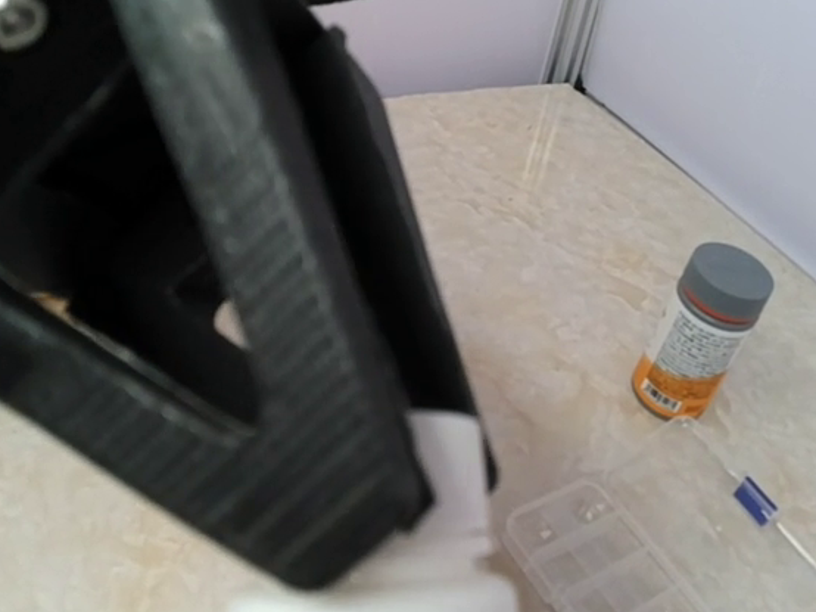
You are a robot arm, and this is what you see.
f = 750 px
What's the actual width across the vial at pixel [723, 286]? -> 1.9 inches.
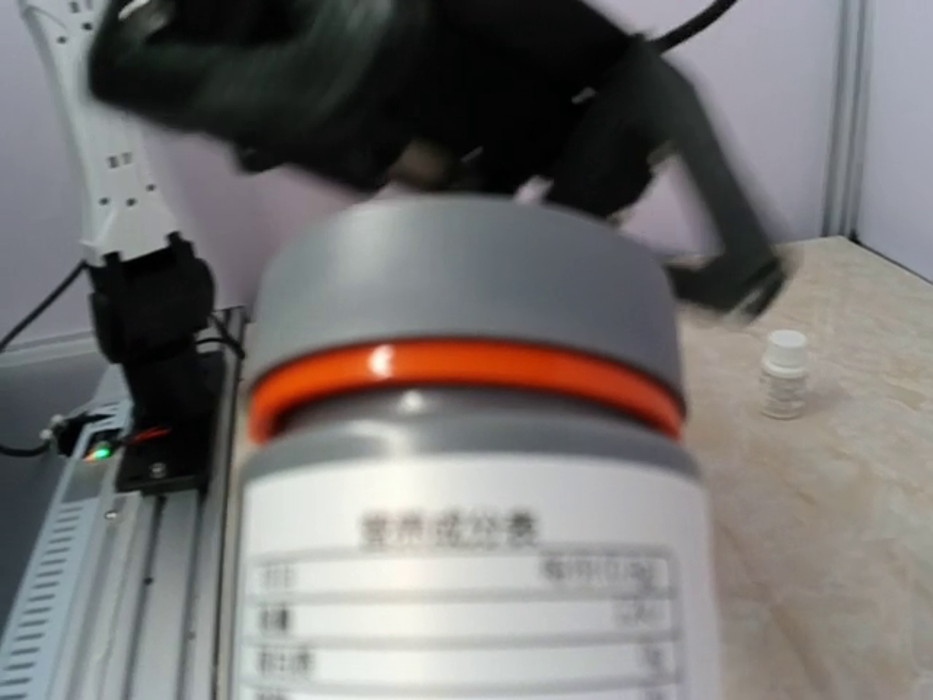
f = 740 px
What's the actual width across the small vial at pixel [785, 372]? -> 1.3 inches.
